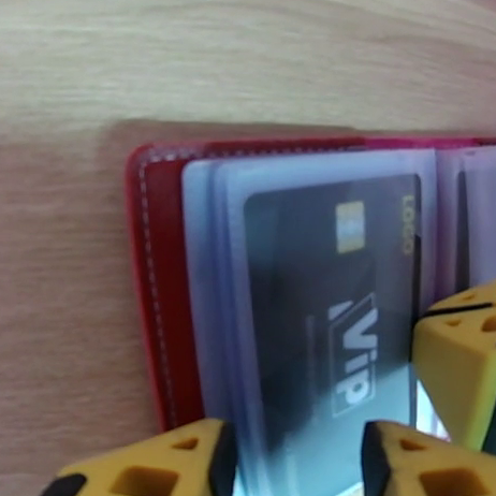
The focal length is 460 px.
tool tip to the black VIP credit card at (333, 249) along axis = 2.8cm
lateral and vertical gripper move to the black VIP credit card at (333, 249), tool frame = right 0.7cm, then up 3.2cm
